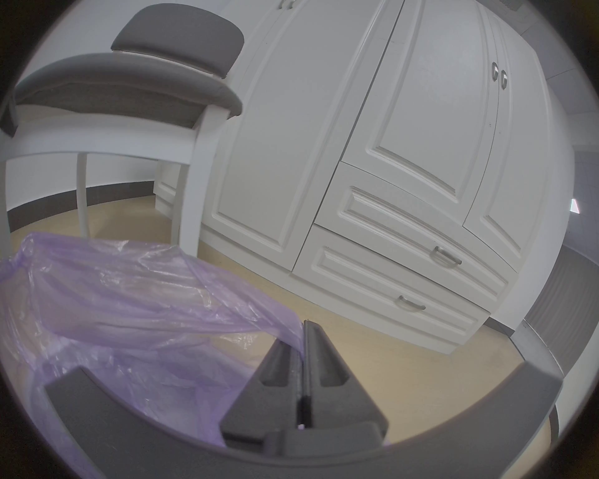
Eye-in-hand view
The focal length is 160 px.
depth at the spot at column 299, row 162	0.415 metres.
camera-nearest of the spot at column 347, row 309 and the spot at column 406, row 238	The spot at column 406, row 238.
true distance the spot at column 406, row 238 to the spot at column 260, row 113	0.551 metres.
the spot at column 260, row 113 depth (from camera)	0.399 metres.
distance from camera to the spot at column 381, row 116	0.323 metres.
